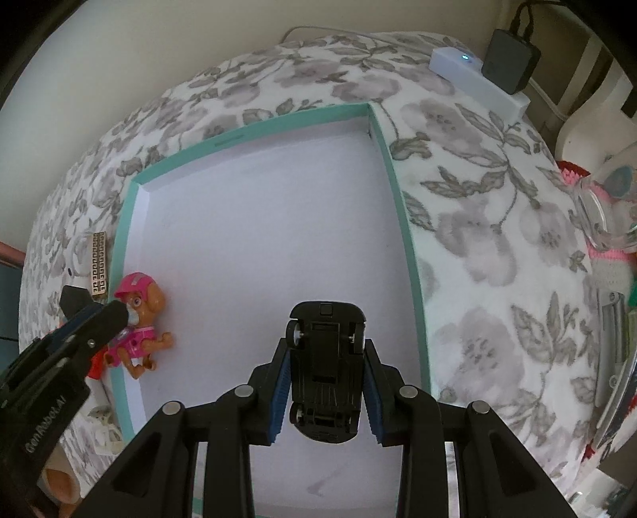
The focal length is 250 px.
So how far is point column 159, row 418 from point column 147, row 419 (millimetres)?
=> Around 167 millimetres, point to point.
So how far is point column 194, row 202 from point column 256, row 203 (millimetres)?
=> Around 63 millimetres, point to point.
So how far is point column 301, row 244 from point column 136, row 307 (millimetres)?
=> Around 131 millimetres, point to point.
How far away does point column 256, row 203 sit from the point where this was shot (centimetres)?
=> 17.0 centimetres.
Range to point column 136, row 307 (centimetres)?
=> Its depth is about 14.0 centimetres.
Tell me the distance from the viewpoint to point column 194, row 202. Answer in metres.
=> I'd say 0.181 metres.
